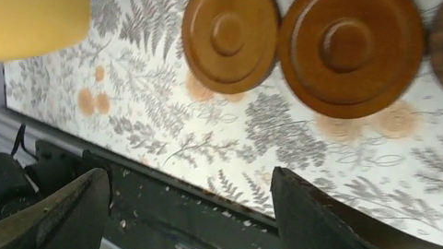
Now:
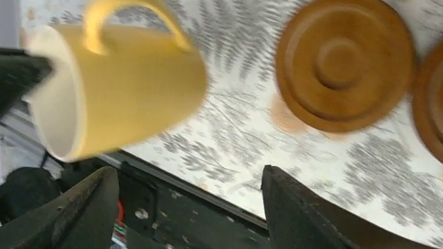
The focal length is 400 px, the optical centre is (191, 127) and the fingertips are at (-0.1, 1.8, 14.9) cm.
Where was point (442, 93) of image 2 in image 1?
[299, 47]
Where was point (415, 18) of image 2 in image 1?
out of view
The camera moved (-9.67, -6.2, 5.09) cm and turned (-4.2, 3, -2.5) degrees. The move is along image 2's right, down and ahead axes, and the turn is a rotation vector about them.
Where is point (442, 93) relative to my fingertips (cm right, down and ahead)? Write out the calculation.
Same point in image 1: (299, 47)
Lens distortion: small
With the camera's turn undone = (299, 47) rotated by (4.2, -3, 2.5) degrees = (282, 22)
Parallax in x = 282 − 442 = -160 px
Pixels from centre = 282 − 191 = 91 px
Depth = (focal length × move right − pixels from centre × move ahead) / parallax = (400 × (-9.67) − 91 × 5.09) / (-160) = (-3868 − 463.19) / (-160) = -4331.19 / (-160) = 27.1 cm
Right of the camera ≈ 17.2 cm
Down from the camera ≈ -2.3 cm
From the fingertips = (right, down, depth) − fingertips = (17.2, -2.3, 27.1) − (-0.1, 1.8, 14.9) = (17.3, -4.1, 12.2) cm
Between the fingers? no
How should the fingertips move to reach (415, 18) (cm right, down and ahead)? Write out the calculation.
Same point in image 1: out of view, so can't triangulate
Depth by eye ≈ 27.8 cm
Right of the camera ≈ 15.8 cm
Down from the camera ≈ -7.6 cm
From the fingertips = (right, down, depth) − fingertips = (15.8, -7.6, 27.8) − (-0.1, 1.8, 14.9) = (15.9, -9.4, 12.9) cm
Between the fingers? no
